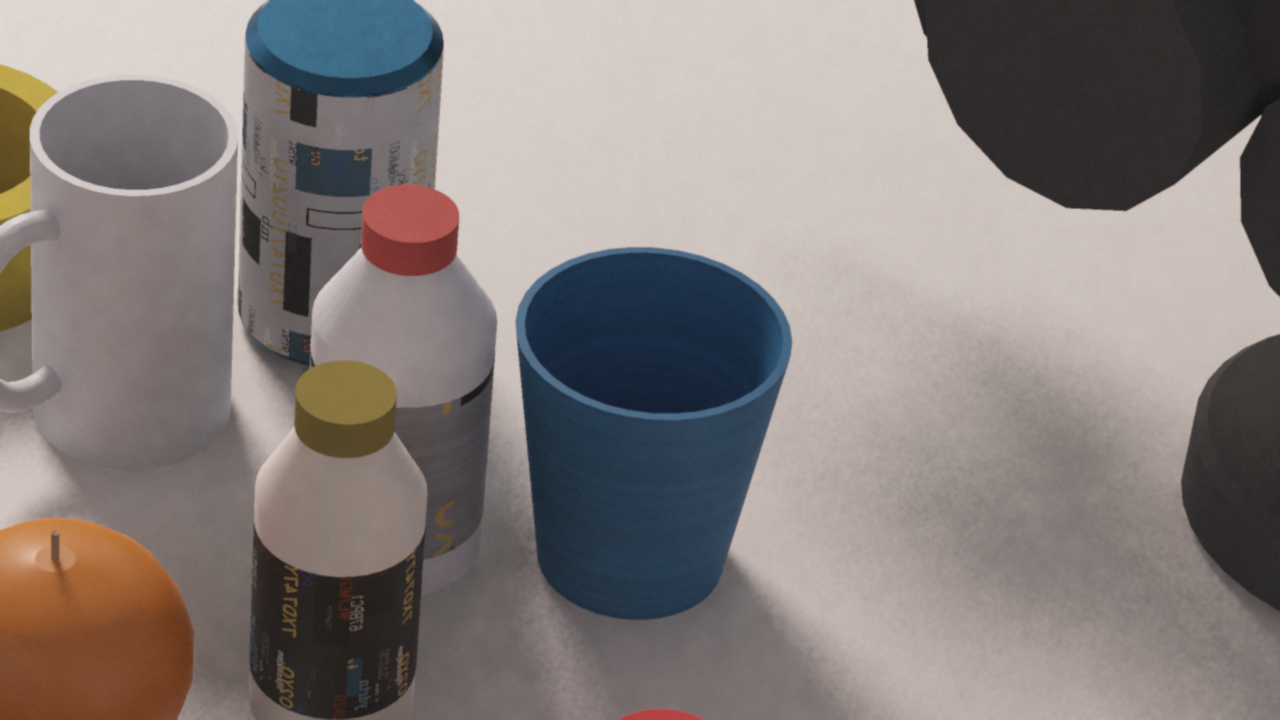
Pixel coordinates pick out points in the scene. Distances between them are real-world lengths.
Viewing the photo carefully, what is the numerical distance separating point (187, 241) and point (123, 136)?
6.2 centimetres

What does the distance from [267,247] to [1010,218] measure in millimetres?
292

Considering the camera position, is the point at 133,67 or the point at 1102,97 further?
the point at 133,67

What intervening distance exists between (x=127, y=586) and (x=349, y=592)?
2.61 inches

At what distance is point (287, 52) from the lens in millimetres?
1390

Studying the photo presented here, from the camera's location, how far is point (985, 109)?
1344mm

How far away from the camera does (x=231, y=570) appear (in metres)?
1.37

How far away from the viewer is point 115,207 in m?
1.34

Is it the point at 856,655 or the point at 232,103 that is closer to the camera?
the point at 856,655

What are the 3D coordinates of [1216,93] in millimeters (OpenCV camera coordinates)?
(176, -81, 1294)

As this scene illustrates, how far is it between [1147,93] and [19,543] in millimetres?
369

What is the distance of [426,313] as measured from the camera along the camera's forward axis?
1.31 meters

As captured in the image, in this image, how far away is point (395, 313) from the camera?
1.31 m

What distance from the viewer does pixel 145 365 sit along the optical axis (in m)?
1.38

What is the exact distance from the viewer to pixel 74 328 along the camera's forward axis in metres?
1.38

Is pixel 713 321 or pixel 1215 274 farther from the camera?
pixel 1215 274

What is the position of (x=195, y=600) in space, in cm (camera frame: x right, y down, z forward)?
(-14.3, 7.7, 135.9)
